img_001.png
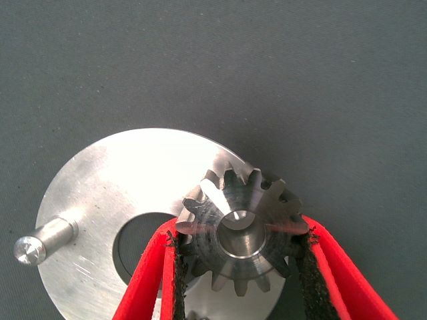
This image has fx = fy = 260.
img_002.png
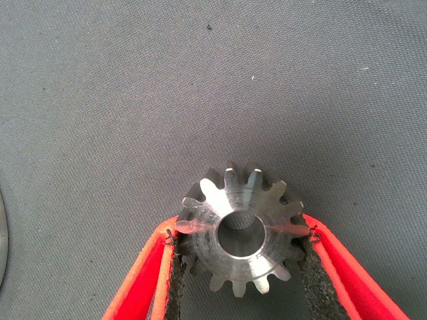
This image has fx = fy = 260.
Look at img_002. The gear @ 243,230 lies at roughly 9 cm from the camera.
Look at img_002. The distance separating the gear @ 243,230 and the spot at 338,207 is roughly 4 cm.
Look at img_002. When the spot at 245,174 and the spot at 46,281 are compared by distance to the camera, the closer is the spot at 245,174.
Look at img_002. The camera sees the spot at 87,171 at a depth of 11 cm.
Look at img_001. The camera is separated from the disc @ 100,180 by 13 cm.
